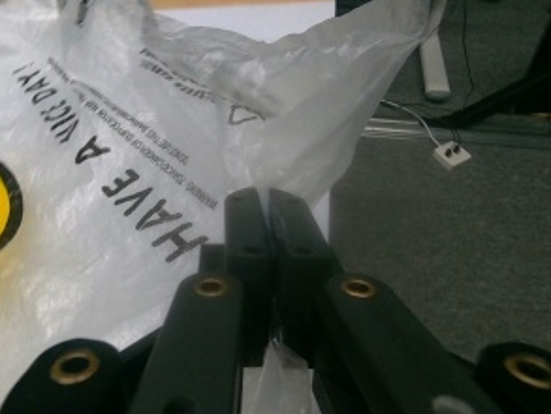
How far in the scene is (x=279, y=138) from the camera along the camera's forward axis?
0.141 m

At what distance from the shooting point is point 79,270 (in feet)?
0.491

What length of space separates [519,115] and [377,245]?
23.80 inches

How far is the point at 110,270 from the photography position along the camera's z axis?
0.482 feet

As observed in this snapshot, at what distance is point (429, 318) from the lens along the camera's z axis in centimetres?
83.6

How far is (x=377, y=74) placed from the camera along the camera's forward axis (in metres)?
0.149

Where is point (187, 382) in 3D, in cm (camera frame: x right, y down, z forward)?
(-1.1, 2.3, 5.1)

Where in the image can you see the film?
(273, 381)

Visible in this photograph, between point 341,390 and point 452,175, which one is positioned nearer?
point 341,390

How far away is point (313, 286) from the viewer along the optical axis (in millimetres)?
80

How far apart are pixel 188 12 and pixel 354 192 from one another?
2.615 feet

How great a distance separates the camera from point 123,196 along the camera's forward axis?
165 mm

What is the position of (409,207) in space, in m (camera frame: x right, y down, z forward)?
(0.309, 0.002, 1.000)

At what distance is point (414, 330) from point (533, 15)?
182.0 centimetres

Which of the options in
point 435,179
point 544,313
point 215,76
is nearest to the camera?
point 215,76

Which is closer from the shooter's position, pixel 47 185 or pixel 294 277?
pixel 294 277

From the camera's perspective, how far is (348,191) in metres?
1.033

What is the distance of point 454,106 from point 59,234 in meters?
1.260
